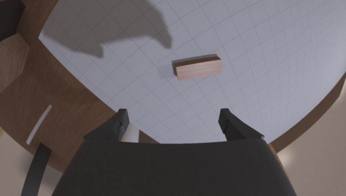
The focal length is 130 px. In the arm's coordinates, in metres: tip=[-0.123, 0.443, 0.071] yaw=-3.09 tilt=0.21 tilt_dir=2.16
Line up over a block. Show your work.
Block: pixel (198, 68)
Going straight down, the gripper lands at: (166, 67)
Error right in the picture ≈ 0.056 m
Error up in the picture ≈ 0.003 m
Picture right, in the arm's axes = (cos(yaw), sin(yaw)) = (cos(-3.09), sin(-3.09)) = (-0.999, -0.052)
Picture up, in the arm's axes = (-sin(yaw), cos(yaw)) = (0.052, -0.999)
Move = error right · picture right + error up · picture up = 0.056 · (-0.999, -0.052) + 0.003 · (0.052, -0.999) = (-0.056, -0.006) m
Goal = tip + move = (-0.123, 0.443) + (-0.056, -0.006) = (-0.179, 0.437) m
Distance to move = √((-0.056)² + (-0.006)²) = 0.056 m
Lined up before the move (within 0.02 m)? 0.056 ≥ 0.02, so no
